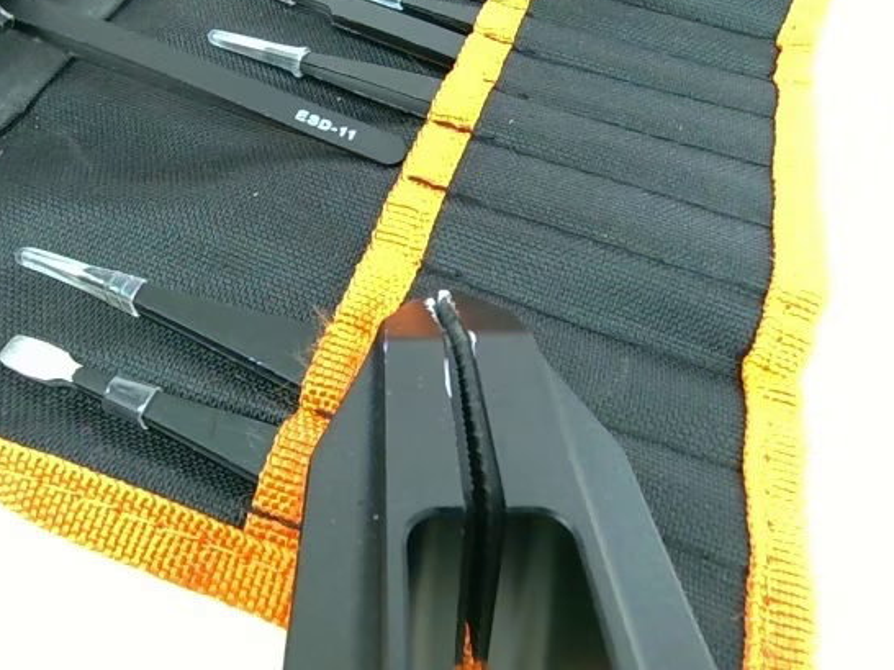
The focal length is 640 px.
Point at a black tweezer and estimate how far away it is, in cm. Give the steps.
Location: (400, 89)
Edges: (222, 48), (432, 98)
Span in the image = √((432 − 222)² + (98 − 48)²) = 216 px
True span ≈ 5.2 cm
Depth = focal length × true span ÷ span in the image = 640 × 5.2 ÷ 216 = 15.4 cm
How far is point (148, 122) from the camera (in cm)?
13.9
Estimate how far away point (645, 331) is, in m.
0.115
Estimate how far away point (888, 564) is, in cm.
9.5
